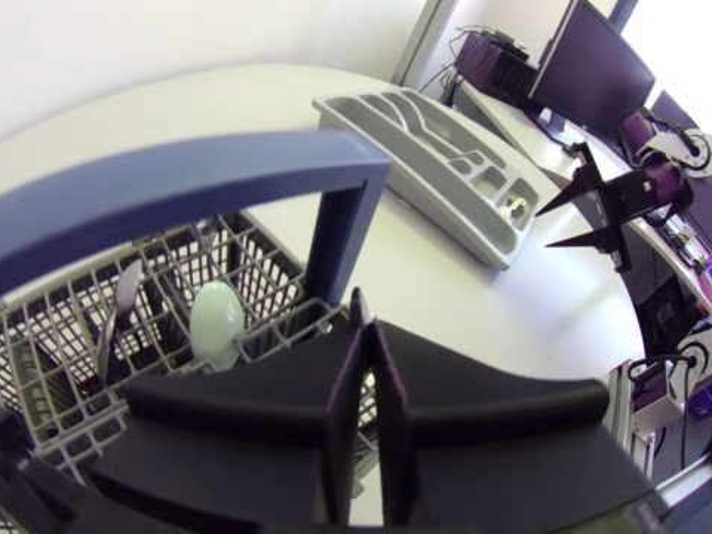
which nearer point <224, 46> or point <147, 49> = point <147, 49>
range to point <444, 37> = 1134 mm
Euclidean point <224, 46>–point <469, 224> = 601 mm
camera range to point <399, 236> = 396 mm
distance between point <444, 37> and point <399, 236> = 1218 mm
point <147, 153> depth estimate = 49 mm
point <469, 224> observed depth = 389 mm
